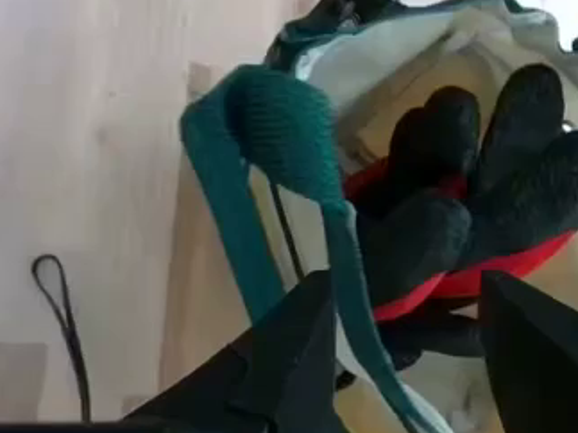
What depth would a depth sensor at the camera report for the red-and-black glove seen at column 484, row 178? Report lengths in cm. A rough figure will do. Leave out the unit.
17

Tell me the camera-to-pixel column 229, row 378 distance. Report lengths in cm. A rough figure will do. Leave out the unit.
7

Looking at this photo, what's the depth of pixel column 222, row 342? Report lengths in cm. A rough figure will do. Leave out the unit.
28

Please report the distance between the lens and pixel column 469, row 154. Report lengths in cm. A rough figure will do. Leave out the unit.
17

